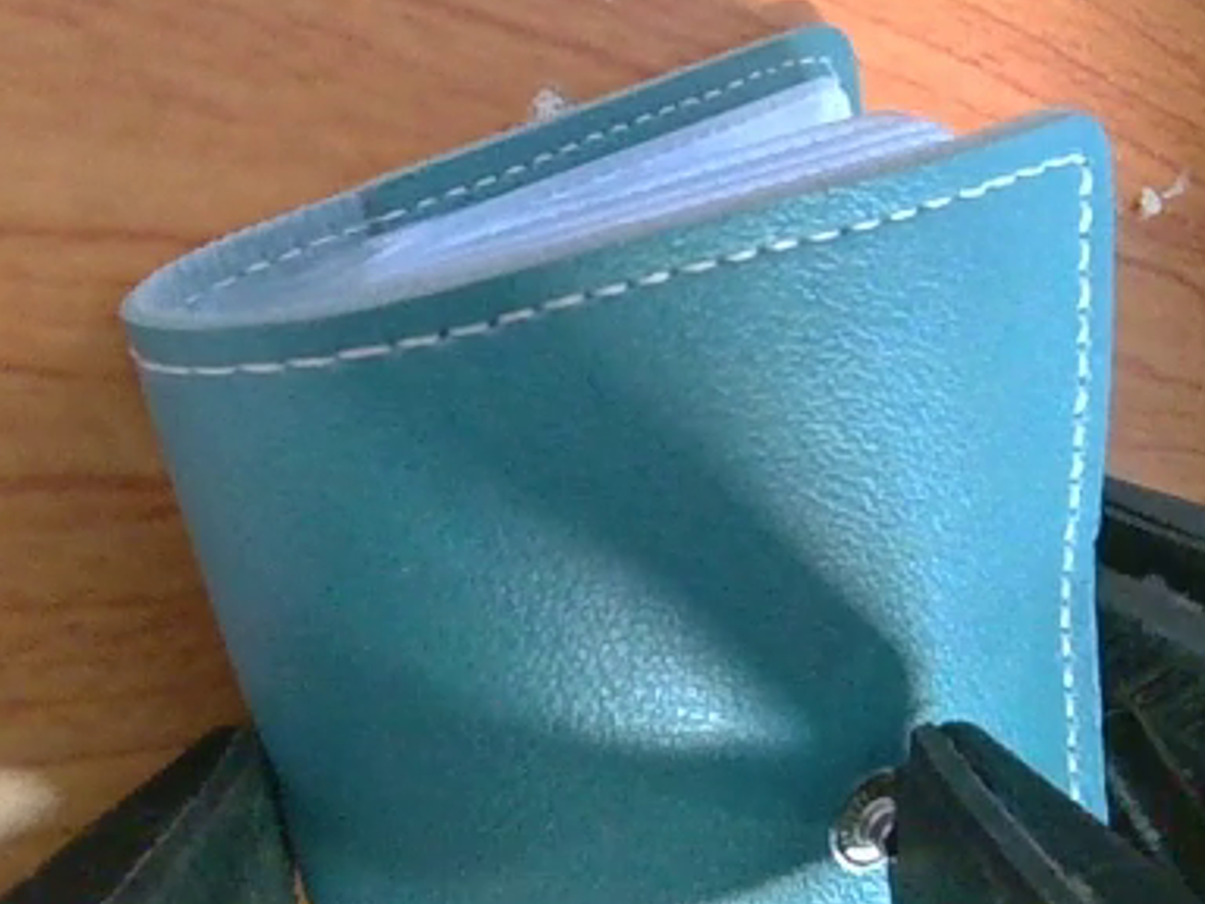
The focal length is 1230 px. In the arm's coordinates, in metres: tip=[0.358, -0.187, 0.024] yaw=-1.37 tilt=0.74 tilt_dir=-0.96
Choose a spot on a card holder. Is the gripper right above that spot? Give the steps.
Card holder: pixel (641, 569)
Spot straight below the gripper: (584, 801)
Gap right in the picture ~ -0.005 m (measured parallel to the ground, though from here the point appears right of the landing spot)
Gap up in the picture ~ 0.022 m
Picture right, in the arm's axes = (cos(yaw), sin(yaw)) = (cos(-1.37), sin(-1.37)) = (0.199, -0.980)
Picture up, in the arm's axes = (-sin(yaw), cos(yaw)) = (0.980, 0.199)
Move = gap right * picture right + gap up * picture up = -0.005 * (0.199, -0.980) + 0.022 * (0.980, 0.199) = (0.021, 0.009) m
New position = tip + move = (0.358, -0.187) + (0.021, 0.009) = (0.379, -0.178) m
Length of the move = sqrt(0.021**2 + 0.009**2) = 0.023 m
Lined up (within 0.02 m)? 0.023 >= 0.02, so no
